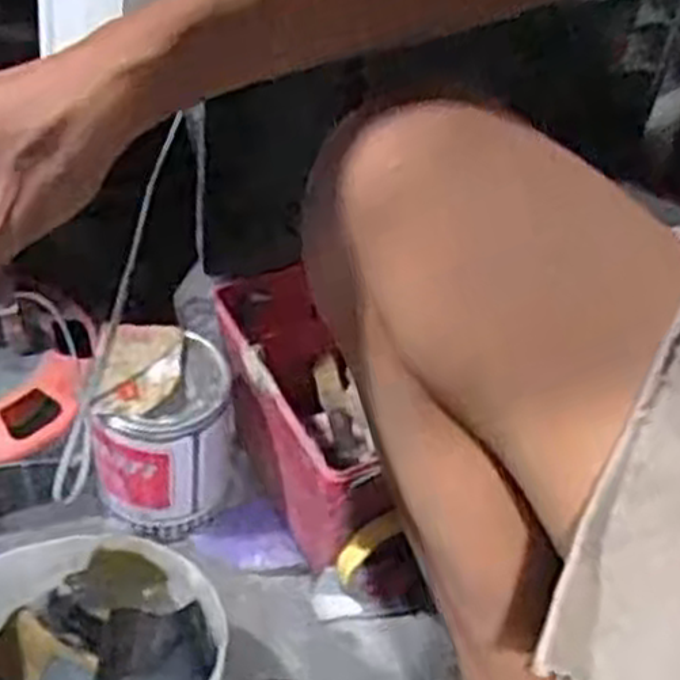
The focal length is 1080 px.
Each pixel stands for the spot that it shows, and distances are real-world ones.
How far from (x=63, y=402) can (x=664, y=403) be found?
1.598 ft

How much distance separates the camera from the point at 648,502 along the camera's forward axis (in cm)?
44.9

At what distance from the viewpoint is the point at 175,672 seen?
0.706 metres

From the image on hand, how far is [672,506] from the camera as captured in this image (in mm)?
446

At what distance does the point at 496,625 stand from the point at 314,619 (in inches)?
10.68

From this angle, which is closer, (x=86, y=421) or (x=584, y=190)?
(x=584, y=190)

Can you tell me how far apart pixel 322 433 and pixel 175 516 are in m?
0.148

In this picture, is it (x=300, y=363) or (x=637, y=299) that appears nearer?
(x=637, y=299)

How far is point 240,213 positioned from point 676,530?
0.435 m

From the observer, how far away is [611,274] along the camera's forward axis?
18.05 inches

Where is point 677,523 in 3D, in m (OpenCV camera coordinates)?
(0.136, 0.074, 0.445)

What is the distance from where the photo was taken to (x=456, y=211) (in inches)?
17.55

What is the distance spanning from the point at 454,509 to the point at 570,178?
0.524 feet

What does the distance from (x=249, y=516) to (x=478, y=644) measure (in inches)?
12.73

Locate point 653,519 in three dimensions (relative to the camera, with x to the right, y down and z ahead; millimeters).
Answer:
(127, 73, 449)

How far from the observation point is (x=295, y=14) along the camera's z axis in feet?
1.374

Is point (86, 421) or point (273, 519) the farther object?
point (273, 519)

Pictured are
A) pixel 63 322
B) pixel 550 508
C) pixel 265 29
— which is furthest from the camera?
pixel 63 322

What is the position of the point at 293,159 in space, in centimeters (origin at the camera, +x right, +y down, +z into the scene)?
(-3.4, -12.9, 77.1)

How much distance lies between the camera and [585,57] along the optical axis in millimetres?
846

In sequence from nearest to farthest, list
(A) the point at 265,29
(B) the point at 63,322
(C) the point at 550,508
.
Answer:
(A) the point at 265,29
(C) the point at 550,508
(B) the point at 63,322

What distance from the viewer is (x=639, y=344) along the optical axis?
45.8 centimetres

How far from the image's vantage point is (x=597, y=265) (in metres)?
0.458
